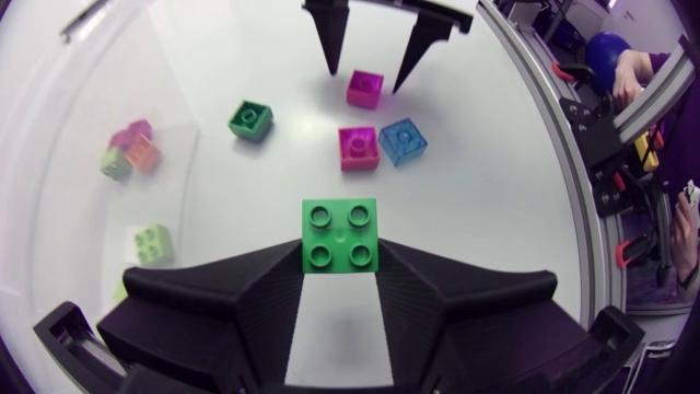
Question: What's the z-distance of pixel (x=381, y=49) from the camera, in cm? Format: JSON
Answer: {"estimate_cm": 28.4}

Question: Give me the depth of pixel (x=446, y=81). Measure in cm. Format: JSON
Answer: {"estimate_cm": 26.4}

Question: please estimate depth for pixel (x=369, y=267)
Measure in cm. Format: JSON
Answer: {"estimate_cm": 9.6}

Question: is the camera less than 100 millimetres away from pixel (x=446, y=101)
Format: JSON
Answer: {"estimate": false}

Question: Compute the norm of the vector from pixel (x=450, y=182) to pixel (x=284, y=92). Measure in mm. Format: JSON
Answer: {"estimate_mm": 193}

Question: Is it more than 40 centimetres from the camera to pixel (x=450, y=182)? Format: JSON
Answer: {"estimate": false}

